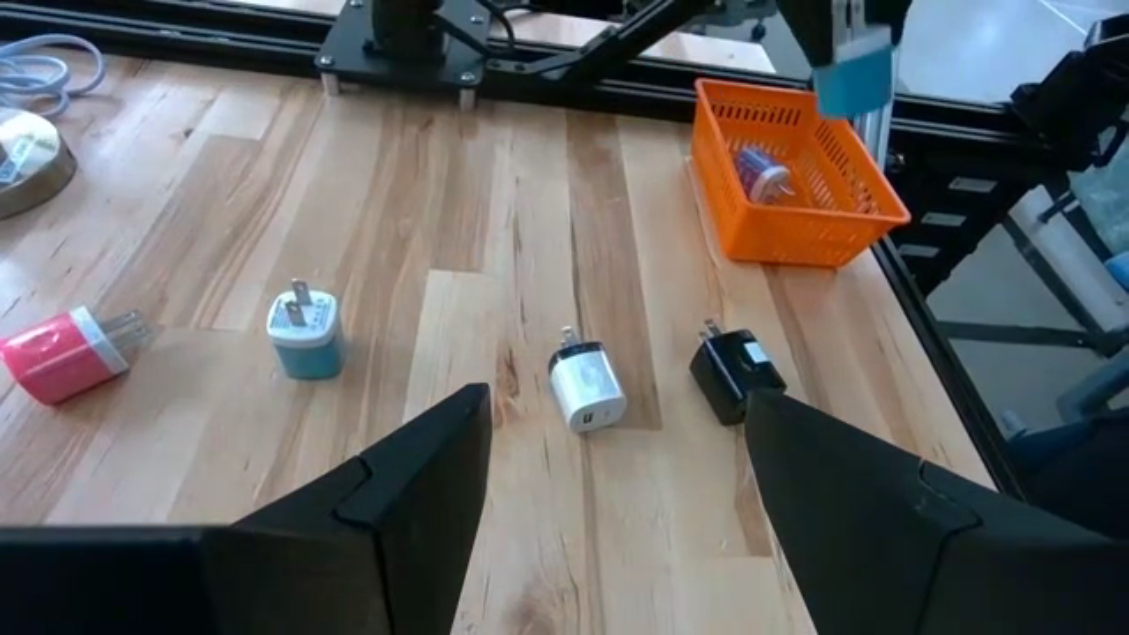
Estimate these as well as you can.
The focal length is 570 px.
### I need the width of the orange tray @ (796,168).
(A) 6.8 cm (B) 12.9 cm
(B)

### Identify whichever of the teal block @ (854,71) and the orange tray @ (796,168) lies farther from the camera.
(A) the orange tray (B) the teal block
(A)

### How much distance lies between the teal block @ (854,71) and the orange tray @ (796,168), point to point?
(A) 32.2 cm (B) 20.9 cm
(B)

